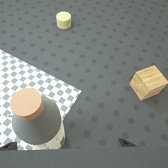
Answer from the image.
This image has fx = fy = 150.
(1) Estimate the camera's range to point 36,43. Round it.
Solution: It's 16 inches away.
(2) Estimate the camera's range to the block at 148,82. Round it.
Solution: It's 12 inches away.
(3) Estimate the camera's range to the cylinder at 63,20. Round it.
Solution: It's 16 inches away.
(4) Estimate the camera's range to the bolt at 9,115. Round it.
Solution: It's 12 inches away.
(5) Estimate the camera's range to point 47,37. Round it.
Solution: It's 17 inches away.
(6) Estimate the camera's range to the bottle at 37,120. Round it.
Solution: It's 6 inches away.
